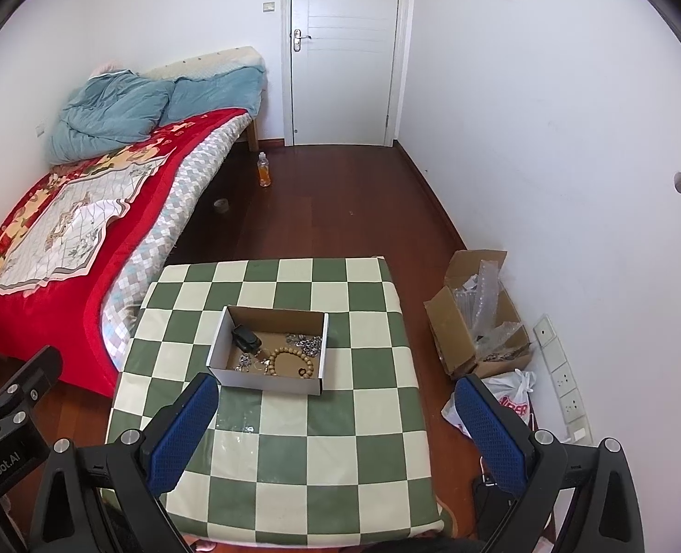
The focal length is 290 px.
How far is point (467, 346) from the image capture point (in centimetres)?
80.8

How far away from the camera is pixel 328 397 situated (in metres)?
0.44

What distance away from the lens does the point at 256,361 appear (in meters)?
0.48

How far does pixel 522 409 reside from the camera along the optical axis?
2.037 feet

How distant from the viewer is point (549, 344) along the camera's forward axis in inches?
28.21

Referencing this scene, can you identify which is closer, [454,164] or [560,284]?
[560,284]

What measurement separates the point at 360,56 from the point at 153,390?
2.42 metres

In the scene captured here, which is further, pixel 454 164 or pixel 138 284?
pixel 454 164

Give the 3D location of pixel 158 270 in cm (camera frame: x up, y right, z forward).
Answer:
(2.5, -50.4, 67.8)

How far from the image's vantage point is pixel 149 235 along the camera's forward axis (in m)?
0.70

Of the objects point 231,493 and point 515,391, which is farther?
point 515,391

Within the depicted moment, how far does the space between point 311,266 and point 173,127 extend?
1.64 meters

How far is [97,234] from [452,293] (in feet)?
3.89

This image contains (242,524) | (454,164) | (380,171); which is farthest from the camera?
(380,171)

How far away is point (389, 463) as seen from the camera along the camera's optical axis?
1.201 ft

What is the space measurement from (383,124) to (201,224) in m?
1.72

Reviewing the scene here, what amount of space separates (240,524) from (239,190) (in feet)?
5.95

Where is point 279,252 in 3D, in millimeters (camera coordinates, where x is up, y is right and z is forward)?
(119, -290, 1349)

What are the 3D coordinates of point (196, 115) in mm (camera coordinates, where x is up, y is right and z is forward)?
(1142, -989, 1575)

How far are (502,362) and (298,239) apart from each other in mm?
1071

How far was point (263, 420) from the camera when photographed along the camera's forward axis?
40.5 centimetres

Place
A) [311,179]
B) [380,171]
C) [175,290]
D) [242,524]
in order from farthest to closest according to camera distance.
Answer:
[380,171] → [311,179] → [175,290] → [242,524]

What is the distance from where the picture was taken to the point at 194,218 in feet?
5.00
